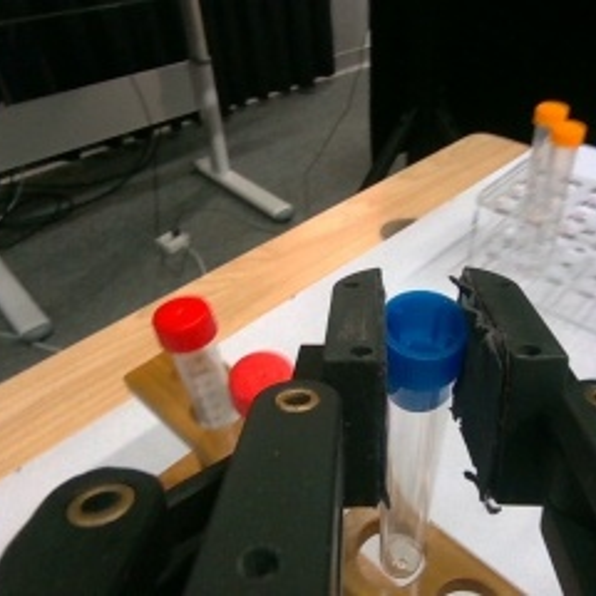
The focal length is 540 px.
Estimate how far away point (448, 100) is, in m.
1.53
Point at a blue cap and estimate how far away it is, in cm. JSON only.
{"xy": [425, 331], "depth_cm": 9.2}
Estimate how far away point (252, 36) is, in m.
2.24
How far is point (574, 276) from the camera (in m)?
0.39
